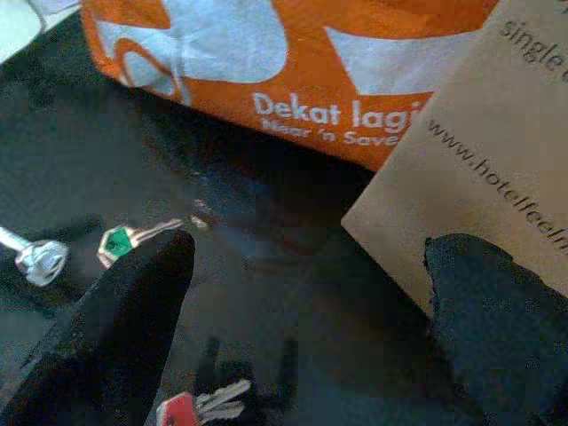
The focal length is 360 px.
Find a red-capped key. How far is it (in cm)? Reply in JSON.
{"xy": [180, 411], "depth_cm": 19.7}
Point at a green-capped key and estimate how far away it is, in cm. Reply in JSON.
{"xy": [118, 240], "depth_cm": 23.1}
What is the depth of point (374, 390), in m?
0.22
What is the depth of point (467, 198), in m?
0.16
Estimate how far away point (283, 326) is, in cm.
22.8
